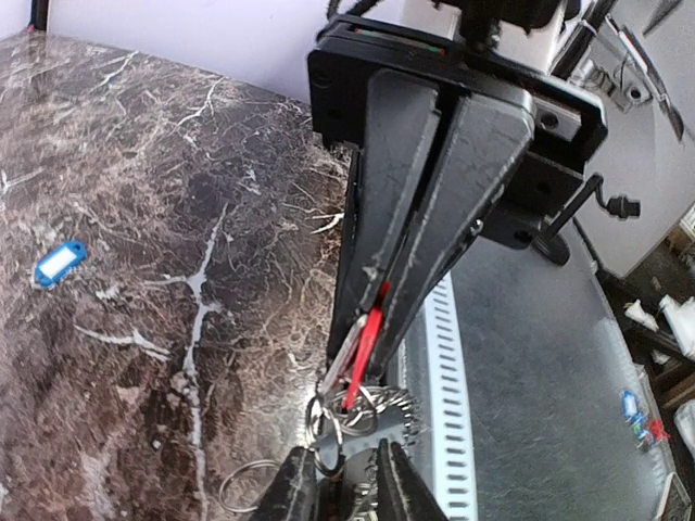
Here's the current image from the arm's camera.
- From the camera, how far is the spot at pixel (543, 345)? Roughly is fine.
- About 0.38 m.
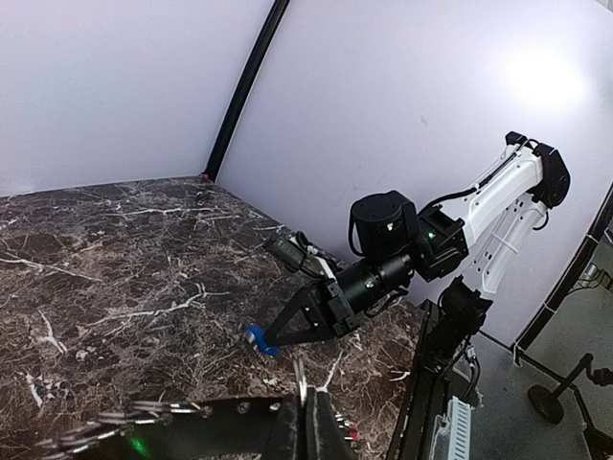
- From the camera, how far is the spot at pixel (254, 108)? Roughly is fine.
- About 0.92 m.
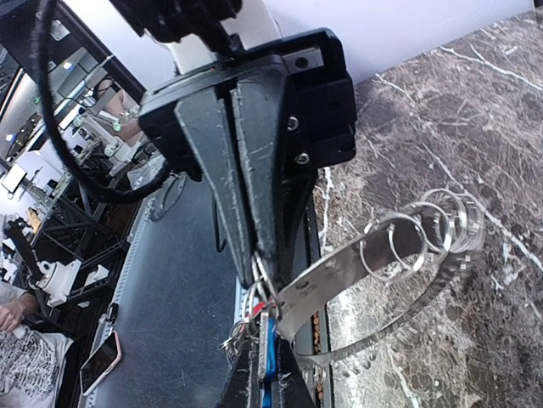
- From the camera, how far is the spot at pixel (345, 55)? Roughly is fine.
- About 0.55 m.
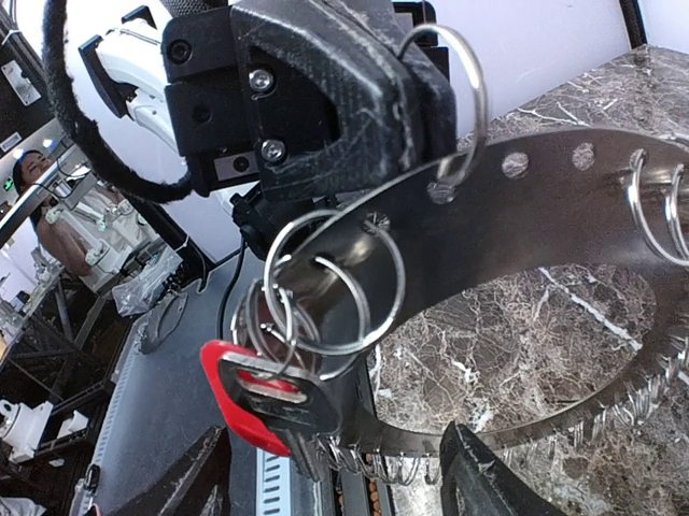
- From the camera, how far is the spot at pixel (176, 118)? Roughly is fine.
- About 0.11 m.
